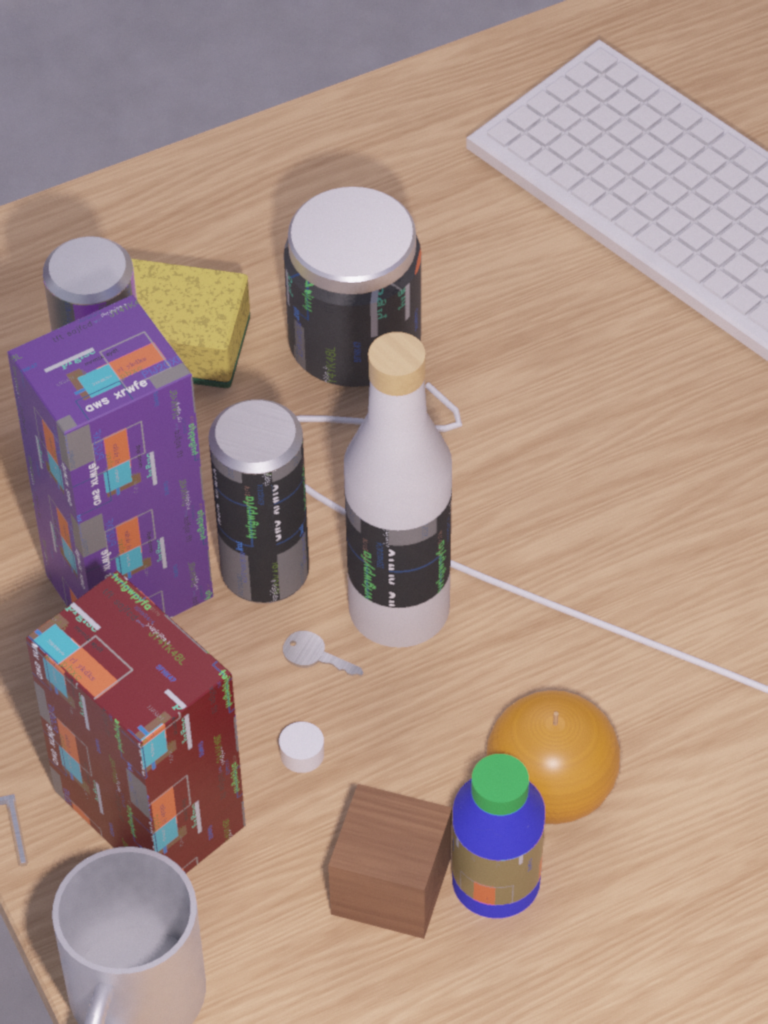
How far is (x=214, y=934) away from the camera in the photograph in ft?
5.259

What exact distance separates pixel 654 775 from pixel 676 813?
0.027m

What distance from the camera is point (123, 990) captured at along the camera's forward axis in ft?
4.944

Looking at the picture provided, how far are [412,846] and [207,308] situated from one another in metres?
0.413

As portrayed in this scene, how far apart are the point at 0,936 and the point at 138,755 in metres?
1.088

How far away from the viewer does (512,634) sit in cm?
172.1

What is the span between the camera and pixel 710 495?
5.842ft

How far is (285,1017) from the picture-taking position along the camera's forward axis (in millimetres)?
1572

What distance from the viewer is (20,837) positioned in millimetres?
1636

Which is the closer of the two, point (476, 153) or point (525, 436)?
point (525, 436)

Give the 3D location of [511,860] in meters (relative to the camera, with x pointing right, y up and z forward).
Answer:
(0.068, -0.185, 1.558)

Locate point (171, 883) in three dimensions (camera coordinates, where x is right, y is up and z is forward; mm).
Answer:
(-112, -196, 1546)

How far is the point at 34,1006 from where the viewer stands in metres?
2.507

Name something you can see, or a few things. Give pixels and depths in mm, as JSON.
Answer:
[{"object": "box", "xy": [138, 725], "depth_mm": 1501}, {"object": "jar", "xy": [350, 281], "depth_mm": 1753}]

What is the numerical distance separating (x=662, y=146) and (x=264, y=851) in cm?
58.1

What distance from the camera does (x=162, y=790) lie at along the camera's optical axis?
154.4 cm

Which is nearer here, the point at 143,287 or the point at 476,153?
the point at 143,287

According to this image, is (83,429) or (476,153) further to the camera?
(476,153)
